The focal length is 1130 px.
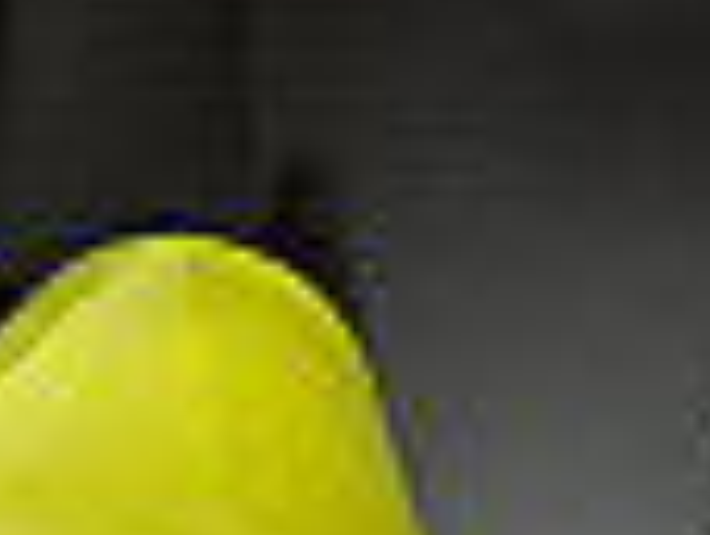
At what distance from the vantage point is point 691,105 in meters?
0.432

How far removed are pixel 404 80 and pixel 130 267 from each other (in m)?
0.293

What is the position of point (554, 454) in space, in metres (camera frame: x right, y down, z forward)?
(0.073, 0.070, 0.440)

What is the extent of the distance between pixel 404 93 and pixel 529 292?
96 millimetres

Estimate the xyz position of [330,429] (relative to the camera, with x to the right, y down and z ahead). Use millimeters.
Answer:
(-3, 20, 141)

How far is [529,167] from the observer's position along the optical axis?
17.70 inches

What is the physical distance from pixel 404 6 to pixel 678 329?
0.553 feet

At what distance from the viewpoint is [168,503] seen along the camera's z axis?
0.106 m

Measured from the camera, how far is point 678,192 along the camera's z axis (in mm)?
432

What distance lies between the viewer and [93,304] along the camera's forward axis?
0.169 meters

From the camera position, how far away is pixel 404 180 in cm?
46.4

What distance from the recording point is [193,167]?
0.529 metres

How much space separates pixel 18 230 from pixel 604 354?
0.300m

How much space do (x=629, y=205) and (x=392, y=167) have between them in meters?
0.094

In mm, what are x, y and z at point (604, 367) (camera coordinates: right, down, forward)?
(91, 36, 436)

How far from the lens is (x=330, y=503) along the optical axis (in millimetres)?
121

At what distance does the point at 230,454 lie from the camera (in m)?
0.122

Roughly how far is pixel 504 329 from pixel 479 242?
3.5 centimetres
